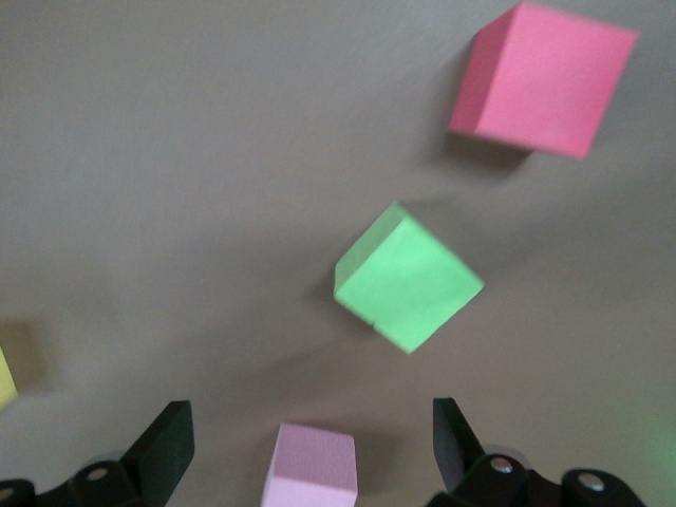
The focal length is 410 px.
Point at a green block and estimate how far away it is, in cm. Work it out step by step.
Position in the image: (402, 282)
Edge pixels: (367, 322), (439, 242)
Span in the image = √((439 − 367)² + (322 − 242)²) = 108 px
Physical span ≈ 6.1 cm
Distance from the camera = focal length × physical span ÷ span in the image = 410 × 6.1 ÷ 108 = 23.2 cm
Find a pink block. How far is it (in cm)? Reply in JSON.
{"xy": [545, 68], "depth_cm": 19.7}
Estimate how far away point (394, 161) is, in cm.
26.8
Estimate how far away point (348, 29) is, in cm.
24.7
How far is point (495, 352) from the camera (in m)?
0.31
